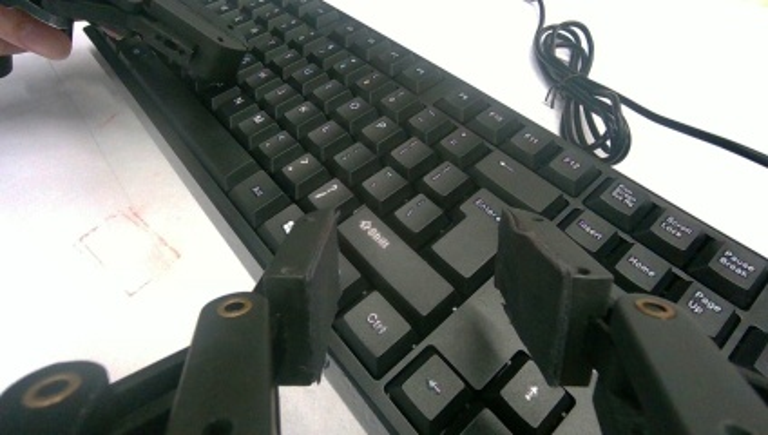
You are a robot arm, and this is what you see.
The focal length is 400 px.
How wide is the Shift key near (377,251), so I know how far to open the claw?
(A) 1.8 cm (B) 12.5 cm (C) 3.4 cm (D) 6.5 cm
(A) 1.8 cm
How wide does the Ctrl key near (374,330) measure?
(A) 8.5 cm (B) 1.8 cm (C) 3.9 cm
(B) 1.8 cm
The Shift key near (377,251) — how long is it?
(A) 22.6 cm (B) 10.4 cm (C) 4.7 cm
(C) 4.7 cm
hey which is further back, the Ctrl key near (374,330) or the keyboard near (343,127)
(A) the keyboard (B) the Ctrl key
(A) the keyboard
